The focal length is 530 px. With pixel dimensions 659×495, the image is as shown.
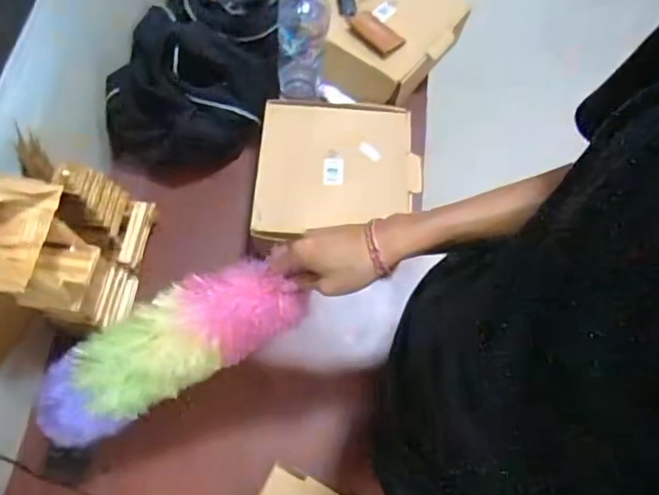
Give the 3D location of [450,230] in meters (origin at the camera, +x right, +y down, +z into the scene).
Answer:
(0.119, -0.018, 0.536)

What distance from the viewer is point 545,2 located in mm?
1804

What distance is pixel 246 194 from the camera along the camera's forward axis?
108.5cm

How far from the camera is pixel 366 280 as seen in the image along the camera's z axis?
54.3 centimetres

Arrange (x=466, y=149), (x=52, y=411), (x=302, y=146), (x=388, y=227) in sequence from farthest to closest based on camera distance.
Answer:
(x=466, y=149) → (x=302, y=146) → (x=52, y=411) → (x=388, y=227)

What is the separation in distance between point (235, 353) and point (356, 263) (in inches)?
8.04

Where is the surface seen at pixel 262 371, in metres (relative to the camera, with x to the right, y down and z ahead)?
(-0.112, 0.203, 0.878)

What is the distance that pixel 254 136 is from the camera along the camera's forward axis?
3.255 feet

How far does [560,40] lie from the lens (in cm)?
194.2

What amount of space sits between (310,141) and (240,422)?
509mm

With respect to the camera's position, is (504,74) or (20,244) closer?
(20,244)

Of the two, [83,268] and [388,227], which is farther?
[83,268]

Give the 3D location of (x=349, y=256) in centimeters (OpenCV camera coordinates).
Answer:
(2.0, 0.9, 53.6)

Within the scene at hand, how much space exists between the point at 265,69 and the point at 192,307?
539 millimetres

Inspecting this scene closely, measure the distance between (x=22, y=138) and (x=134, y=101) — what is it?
0.221 meters

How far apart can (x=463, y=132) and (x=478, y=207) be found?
5.458ft

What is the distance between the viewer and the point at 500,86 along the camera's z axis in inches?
79.06

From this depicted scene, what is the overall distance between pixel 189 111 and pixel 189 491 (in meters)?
0.686

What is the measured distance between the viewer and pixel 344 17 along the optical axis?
100.3 cm

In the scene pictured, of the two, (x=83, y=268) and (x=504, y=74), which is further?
(x=504, y=74)

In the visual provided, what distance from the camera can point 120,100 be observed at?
87.4 centimetres

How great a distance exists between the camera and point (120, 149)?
93.9cm

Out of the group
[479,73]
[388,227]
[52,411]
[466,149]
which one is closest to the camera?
[388,227]
